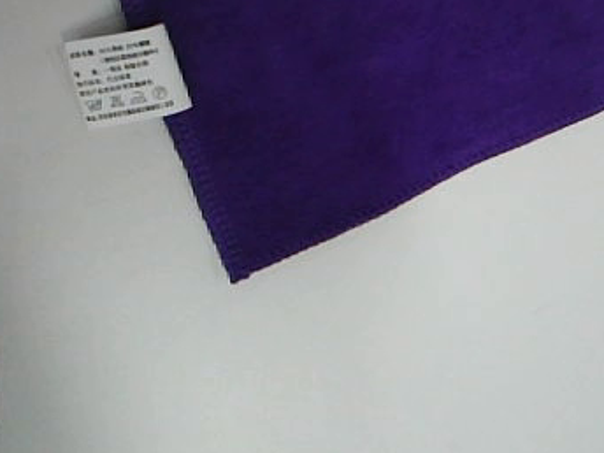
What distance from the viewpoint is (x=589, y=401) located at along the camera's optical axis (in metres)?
0.317

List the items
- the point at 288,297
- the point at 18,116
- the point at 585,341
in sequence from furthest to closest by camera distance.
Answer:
1. the point at 585,341
2. the point at 288,297
3. the point at 18,116

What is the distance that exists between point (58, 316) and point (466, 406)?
0.451 feet

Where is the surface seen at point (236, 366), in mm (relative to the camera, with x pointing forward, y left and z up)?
(267, 19, -41)

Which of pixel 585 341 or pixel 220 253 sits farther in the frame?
pixel 585 341

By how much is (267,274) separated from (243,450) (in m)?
0.052

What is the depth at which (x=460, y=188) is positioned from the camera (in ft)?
0.946

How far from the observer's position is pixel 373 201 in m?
0.275

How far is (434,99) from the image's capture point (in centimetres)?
27.9

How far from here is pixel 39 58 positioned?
0.236 metres

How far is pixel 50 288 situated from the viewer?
245 millimetres

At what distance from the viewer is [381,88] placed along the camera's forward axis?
272 millimetres

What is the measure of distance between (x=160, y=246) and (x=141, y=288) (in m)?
0.013

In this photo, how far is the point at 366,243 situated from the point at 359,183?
0.020 metres

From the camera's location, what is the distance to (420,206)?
11.16 inches

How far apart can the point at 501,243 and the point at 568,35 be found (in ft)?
0.249

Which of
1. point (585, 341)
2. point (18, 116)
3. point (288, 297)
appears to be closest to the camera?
point (18, 116)

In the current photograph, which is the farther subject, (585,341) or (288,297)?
(585,341)

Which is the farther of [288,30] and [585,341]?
[585,341]

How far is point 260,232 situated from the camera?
10.36 inches

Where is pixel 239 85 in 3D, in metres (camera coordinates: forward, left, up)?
(0.255, 0.019, 0.042)

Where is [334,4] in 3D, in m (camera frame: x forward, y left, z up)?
(0.263, -0.010, 0.069)

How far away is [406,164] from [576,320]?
0.089 metres
